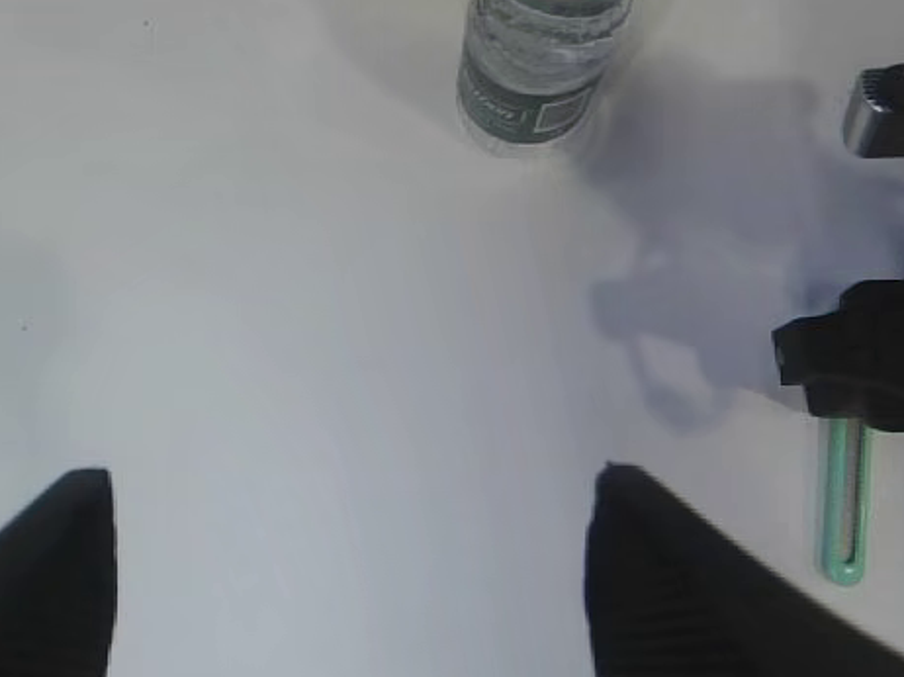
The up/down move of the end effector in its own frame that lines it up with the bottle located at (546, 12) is 1.6 inches up.
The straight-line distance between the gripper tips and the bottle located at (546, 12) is 10.1 inches.
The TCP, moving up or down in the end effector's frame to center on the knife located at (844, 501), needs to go 6.3 inches down.
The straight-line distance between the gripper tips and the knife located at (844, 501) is 14.4 inches.
